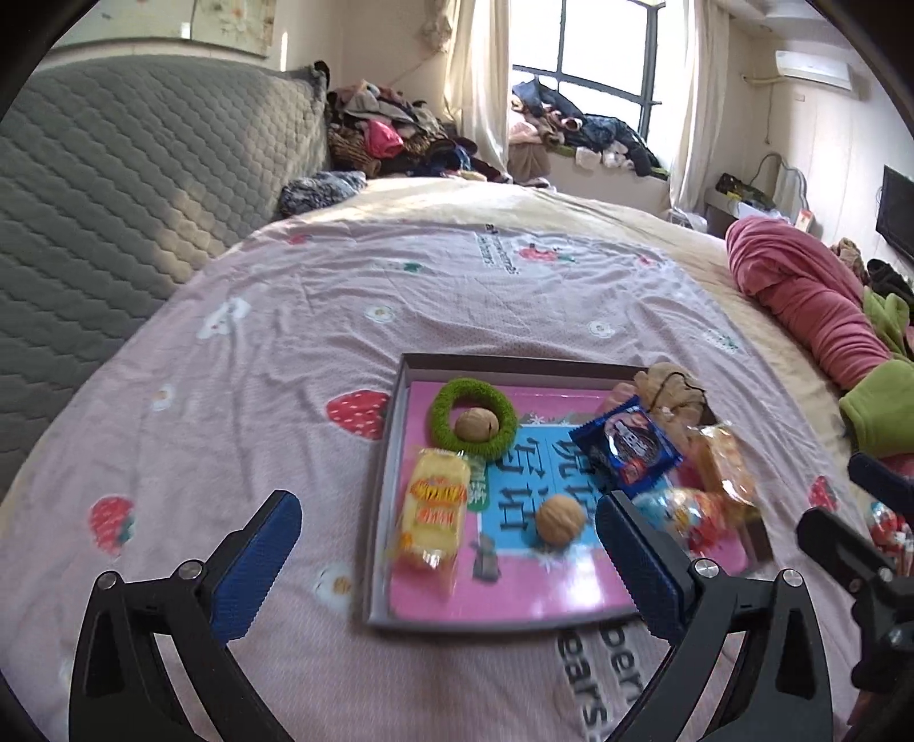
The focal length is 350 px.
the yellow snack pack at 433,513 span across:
4 centimeters.
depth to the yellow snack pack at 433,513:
21 centimeters.
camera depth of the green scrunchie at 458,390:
30 centimeters.
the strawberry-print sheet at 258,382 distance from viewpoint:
32 centimeters.
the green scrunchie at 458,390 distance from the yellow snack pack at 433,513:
12 centimeters.
